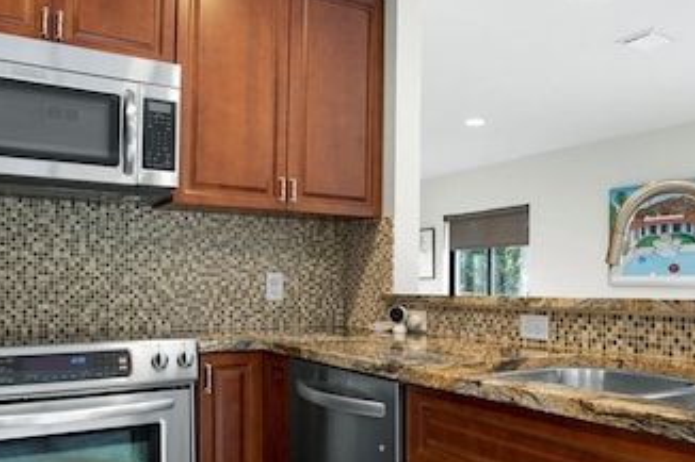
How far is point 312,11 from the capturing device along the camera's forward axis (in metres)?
2.75

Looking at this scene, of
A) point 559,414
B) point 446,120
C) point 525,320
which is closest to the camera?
point 559,414

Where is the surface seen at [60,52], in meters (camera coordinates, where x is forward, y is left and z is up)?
(2.24, 0.86, 0.53)

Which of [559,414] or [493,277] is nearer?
[559,414]

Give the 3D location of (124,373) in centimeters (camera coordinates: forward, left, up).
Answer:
(202, 64, -42)

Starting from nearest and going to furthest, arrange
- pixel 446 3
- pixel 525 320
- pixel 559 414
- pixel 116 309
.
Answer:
pixel 559 414 < pixel 525 320 < pixel 116 309 < pixel 446 3

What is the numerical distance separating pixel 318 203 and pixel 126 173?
0.73 m

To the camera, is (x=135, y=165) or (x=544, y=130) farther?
(x=544, y=130)

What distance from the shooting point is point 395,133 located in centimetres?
279

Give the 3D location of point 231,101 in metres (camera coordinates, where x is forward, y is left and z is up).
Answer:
(2.58, 0.41, 0.46)

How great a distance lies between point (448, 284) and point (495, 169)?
5.08 feet

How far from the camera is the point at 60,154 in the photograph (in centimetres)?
220

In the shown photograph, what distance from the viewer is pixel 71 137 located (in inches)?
87.4

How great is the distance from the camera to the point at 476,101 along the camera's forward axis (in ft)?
16.1

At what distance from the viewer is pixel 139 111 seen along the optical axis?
232 centimetres

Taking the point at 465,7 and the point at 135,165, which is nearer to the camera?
the point at 135,165

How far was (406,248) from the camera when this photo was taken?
2.77m

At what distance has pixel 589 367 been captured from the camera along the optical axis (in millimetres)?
1698

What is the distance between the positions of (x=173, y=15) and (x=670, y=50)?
8.73 feet

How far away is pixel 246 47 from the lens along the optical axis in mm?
2618

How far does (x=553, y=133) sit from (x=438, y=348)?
4117mm

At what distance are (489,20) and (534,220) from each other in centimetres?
342

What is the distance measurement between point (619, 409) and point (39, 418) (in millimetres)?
1567
